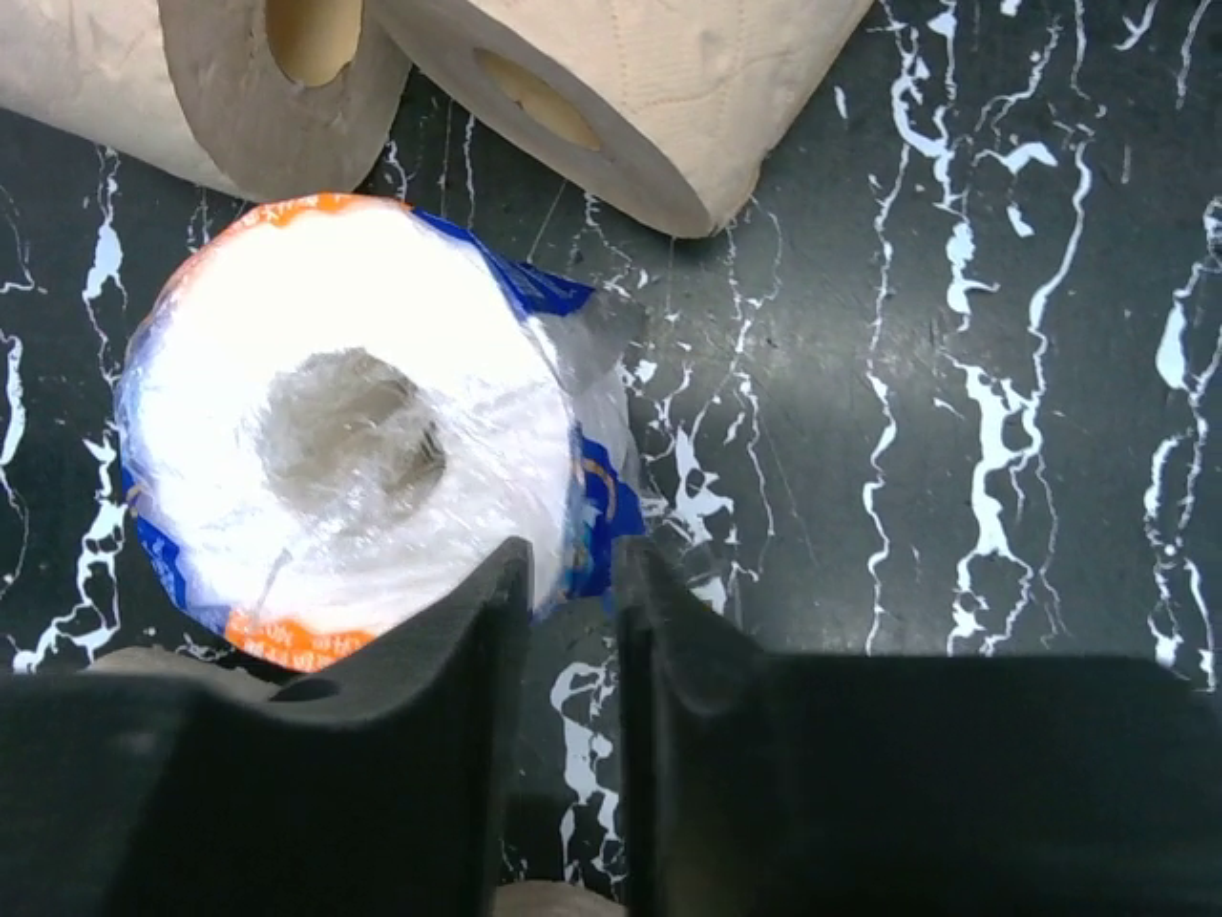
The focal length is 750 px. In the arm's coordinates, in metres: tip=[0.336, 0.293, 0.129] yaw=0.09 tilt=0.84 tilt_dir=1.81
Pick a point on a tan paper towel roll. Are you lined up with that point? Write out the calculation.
Tan paper towel roll: at (176, 85)
Going straight down, the gripper lands at: (571, 550)
Error right in the image: about -0.093 m
Error up in the image: about 0.102 m
Image right, in the arm's axes = (cos(yaw), sin(yaw)) = (cos(0.09), sin(0.09)) = (0.996, 0.090)
Image up, in the arm's axes = (-sin(yaw), cos(yaw)) = (-0.090, 0.996)
Move = error right * image right + error up * image up = -0.093 * (0.996, 0.090) + 0.102 * (-0.090, 0.996) = (-0.102, 0.093) m
Target = tip + move = (0.336, 0.293) + (-0.102, 0.093) = (0.234, 0.386) m
Distance to move = sqrt((-0.102)^2 + 0.093^2) = 0.138 m
Lined up (within 0.02 m)? 0.138 >= 0.02, so no
